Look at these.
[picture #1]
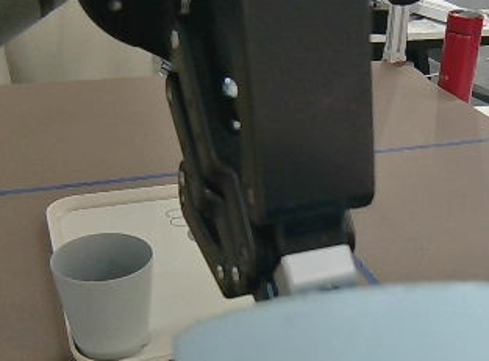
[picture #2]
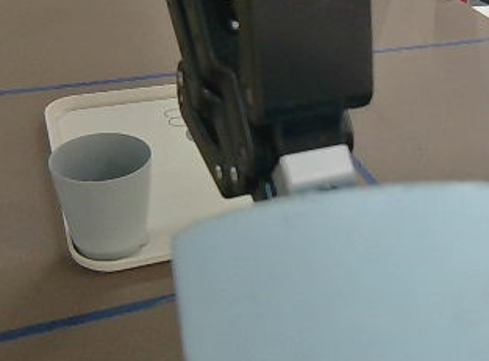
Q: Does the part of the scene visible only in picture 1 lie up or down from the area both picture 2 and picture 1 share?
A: up
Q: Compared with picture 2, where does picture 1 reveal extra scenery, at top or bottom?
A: top
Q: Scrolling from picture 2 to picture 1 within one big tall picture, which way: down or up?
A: up
